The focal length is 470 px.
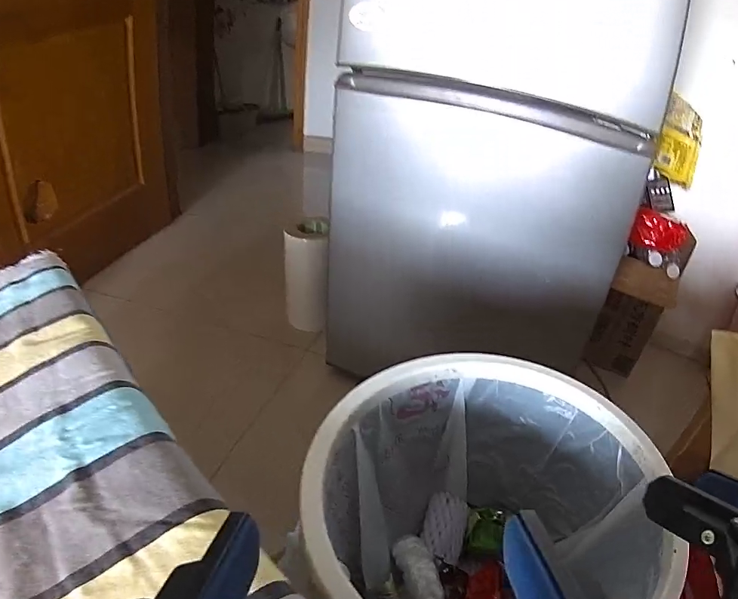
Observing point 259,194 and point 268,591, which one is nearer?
point 268,591

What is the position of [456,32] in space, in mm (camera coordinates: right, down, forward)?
(115, -381, 564)

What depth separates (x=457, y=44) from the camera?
573 millimetres

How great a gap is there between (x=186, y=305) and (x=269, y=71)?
112.18 inches

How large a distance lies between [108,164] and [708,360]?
193.7 centimetres

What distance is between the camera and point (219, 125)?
9.408 ft

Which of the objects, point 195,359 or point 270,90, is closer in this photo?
point 195,359

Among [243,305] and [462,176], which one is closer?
[462,176]

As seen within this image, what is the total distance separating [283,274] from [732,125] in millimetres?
1301

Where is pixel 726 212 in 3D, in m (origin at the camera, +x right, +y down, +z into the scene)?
(0.902, -0.282, 0.926)

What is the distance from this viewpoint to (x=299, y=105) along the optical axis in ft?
8.009

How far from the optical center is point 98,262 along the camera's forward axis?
132.2 centimetres

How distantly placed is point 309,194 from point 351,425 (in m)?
1.788

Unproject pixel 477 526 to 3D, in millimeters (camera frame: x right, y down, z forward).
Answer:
(98, 199, 369)

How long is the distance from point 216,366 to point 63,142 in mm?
832

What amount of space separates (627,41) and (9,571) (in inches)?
29.93

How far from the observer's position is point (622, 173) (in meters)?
0.565

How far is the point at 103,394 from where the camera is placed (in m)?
0.227

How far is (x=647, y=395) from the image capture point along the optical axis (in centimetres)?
100.1

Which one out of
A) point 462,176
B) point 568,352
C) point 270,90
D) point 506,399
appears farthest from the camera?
point 270,90

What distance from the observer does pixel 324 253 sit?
1.005 m

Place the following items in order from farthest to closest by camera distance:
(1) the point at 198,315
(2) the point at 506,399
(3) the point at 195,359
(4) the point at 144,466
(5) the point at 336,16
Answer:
1. (5) the point at 336,16
2. (1) the point at 198,315
3. (3) the point at 195,359
4. (2) the point at 506,399
5. (4) the point at 144,466

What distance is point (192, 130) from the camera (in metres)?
2.670
